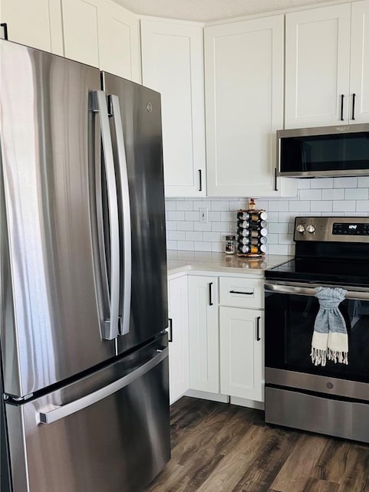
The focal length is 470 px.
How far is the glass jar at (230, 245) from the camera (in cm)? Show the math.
Opposite edges: (230, 234), (230, 255)
Actual size ≈ 13.9 cm
Size in the image = 255 − 234 = 21 px
Distance = focal length × actual size ÷ size in the image = 470 × 13.9 ÷ 21 = 311.1 cm
